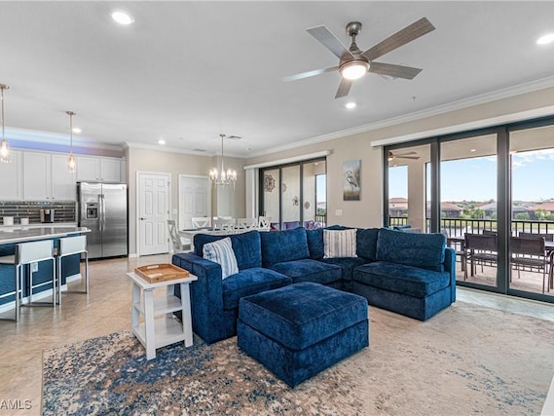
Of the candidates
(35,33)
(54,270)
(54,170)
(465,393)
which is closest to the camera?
(465,393)

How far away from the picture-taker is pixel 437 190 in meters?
4.42

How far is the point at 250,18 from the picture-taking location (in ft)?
7.16

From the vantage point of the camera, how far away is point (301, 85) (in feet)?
11.2

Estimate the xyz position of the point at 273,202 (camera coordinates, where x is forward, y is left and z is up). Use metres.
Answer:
(7.69, 0.11, 0.16)

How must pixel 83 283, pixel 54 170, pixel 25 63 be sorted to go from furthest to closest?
pixel 54 170
pixel 83 283
pixel 25 63

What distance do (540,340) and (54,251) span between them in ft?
17.4

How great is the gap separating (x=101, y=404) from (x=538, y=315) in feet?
14.0

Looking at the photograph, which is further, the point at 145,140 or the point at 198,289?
the point at 145,140

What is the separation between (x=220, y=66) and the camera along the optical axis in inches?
116

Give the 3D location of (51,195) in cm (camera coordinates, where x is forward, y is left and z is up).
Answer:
(587, 478, 27)

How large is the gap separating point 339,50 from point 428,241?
2.59m

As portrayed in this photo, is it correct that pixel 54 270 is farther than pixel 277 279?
Yes

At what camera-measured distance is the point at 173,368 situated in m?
2.13

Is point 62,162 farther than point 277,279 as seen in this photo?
Yes

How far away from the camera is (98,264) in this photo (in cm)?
576

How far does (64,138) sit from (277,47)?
18.8 feet

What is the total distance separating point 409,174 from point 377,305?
2512mm

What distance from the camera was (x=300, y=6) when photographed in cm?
206

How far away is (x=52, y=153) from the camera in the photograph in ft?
19.2

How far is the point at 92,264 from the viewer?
5.73 m

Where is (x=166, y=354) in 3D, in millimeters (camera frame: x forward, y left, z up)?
(2337, 925, -1228)

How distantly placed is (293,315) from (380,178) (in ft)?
12.2
